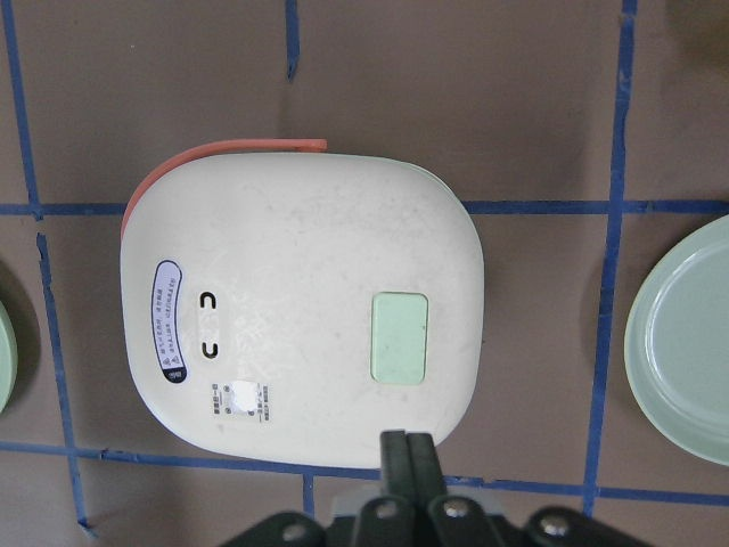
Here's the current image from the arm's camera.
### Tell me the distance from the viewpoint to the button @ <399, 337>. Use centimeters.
Approximately 24.7 centimeters.

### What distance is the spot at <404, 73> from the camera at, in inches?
It's 15.6 inches away.

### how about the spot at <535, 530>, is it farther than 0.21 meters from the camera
No

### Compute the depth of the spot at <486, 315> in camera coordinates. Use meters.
0.427 meters.

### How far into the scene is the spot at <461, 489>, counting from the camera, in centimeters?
The camera is 46.4 centimeters from the spot at <461, 489>.

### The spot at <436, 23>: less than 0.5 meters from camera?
Yes

